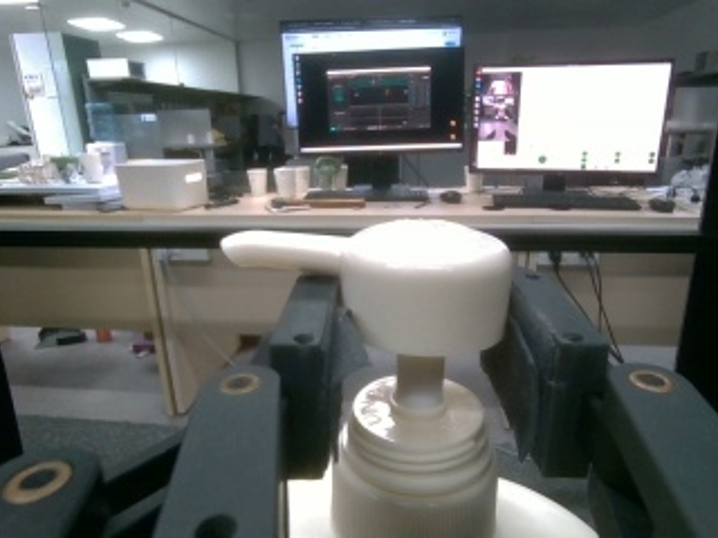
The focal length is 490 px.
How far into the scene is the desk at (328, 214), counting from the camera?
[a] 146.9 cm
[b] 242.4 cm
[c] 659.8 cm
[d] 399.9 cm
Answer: a
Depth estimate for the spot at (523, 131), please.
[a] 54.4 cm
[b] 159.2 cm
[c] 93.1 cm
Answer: b
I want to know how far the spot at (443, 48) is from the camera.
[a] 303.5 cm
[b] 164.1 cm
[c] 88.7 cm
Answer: b
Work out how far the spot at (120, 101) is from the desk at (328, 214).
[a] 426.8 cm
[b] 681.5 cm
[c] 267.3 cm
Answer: a
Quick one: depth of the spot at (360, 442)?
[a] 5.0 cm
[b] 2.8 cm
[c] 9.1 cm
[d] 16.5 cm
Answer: c
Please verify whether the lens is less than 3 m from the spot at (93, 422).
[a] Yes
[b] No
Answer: a
